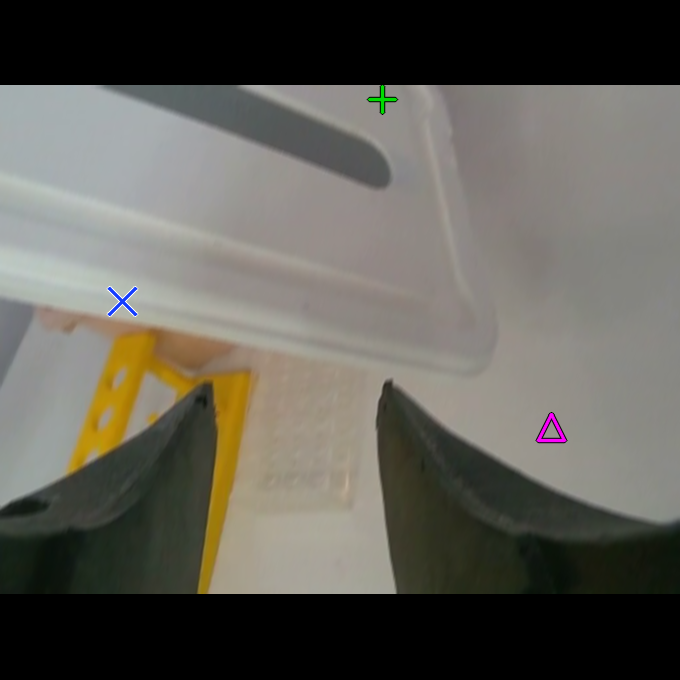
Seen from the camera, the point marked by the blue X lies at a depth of 18.6 cm.
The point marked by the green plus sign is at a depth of 32.5 cm.
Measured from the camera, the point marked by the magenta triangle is 32.9 cm away.
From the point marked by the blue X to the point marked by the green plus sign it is 21.1 cm.
